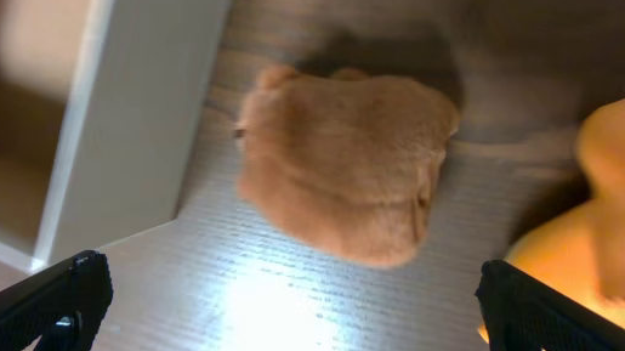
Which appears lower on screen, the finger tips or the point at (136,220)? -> the finger tips
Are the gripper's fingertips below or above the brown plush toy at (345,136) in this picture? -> below
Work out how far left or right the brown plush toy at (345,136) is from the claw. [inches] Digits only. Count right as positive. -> 0.8
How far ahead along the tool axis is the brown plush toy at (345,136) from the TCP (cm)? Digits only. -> 7.2
